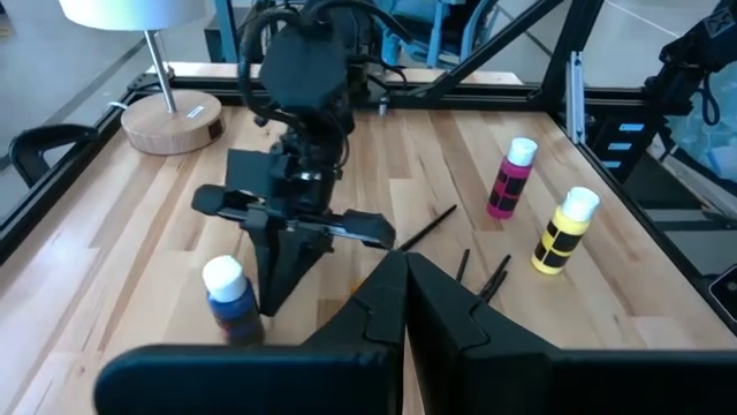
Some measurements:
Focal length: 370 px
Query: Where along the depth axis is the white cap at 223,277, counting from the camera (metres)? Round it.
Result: Around 0.26 m.
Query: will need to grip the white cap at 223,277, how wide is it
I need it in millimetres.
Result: About 26 mm, judging by the image.
